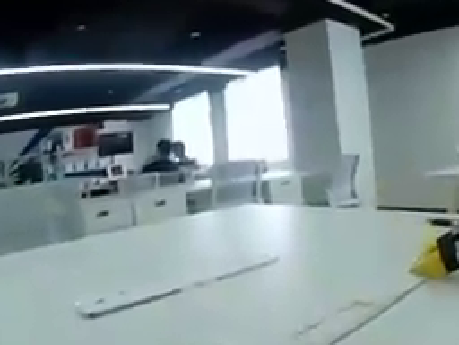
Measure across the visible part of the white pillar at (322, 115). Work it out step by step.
Real size ≈ 93.0 cm
Edge pixels: (287, 119), (367, 112)
Apparent size = √((367 - 287)² + (119 - 112)²) = 80 px
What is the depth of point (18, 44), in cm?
322.6
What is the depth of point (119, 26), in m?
3.568
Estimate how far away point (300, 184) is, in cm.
327.8
